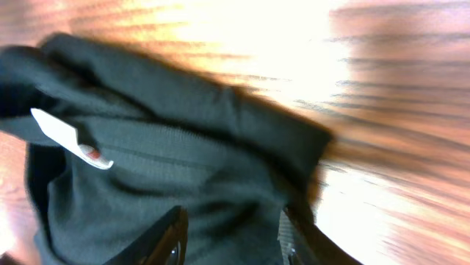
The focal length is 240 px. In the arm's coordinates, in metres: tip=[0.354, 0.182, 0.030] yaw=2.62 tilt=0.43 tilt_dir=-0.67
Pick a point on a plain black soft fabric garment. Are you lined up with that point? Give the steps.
Plain black soft fabric garment: pixel (214, 154)
Going straight down, the gripper lands at: (254, 185)
Error right in the image ≈ -0.021 m
Error up in the image ≈ 0.013 m
Image right, in the arm's axes = (cos(yaw), sin(yaw)) = (cos(2.62), sin(2.62)) = (-0.867, 0.498)
Image up, in the arm's axes = (-sin(yaw), cos(yaw)) = (-0.498, -0.867)
Move = error right × image right + error up × image up = -0.021 × (-0.867, 0.498) + 0.013 × (-0.498, -0.867) = (0.012, -0.022) m
Goal = tip + move = (0.354, 0.182) + (0.012, -0.022) = (0.366, 0.160) m
Length of the move = √(0.012² + (-0.022)²) = 0.025 m
Lined up (within 0.02 m)? 0.025 ≥ 0.02, so no
